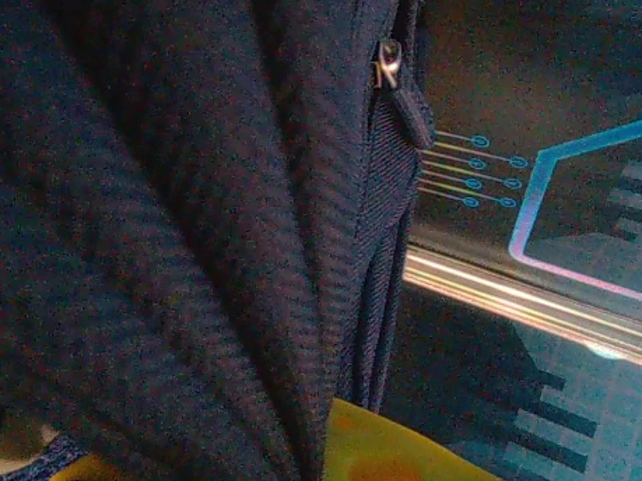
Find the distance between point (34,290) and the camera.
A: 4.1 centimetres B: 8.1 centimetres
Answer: A
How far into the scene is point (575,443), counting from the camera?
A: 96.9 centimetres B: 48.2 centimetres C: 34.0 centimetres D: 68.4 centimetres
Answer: D
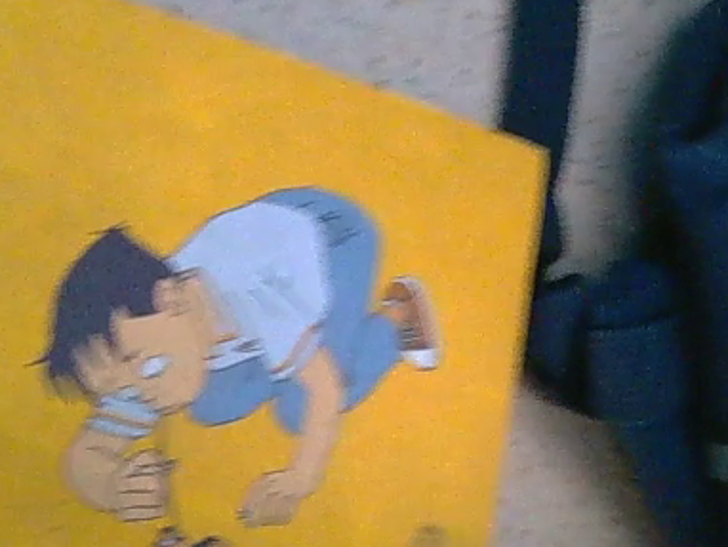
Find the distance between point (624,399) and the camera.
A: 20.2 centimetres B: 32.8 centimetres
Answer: A
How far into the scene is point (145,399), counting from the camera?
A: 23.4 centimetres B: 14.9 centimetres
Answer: B
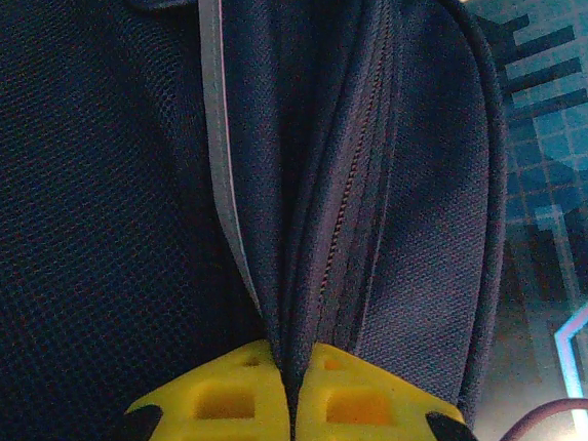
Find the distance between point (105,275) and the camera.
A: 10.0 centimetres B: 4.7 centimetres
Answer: A
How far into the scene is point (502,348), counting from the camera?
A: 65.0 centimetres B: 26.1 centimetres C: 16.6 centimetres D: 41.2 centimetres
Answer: A
